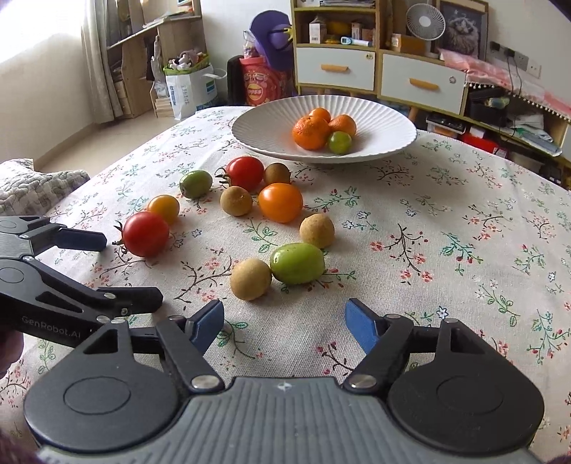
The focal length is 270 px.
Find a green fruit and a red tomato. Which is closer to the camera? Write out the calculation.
Green fruit: pixel (296, 263), depth ~ 16.1 cm
Red tomato: pixel (145, 231), depth ~ 18.8 cm
Compare the depths: 16.1 < 18.8
Answer: green fruit
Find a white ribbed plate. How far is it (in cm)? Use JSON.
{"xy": [262, 129], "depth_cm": 30.6}
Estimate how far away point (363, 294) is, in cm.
16.6
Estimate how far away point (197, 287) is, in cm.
18.0
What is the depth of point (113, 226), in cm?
23.8
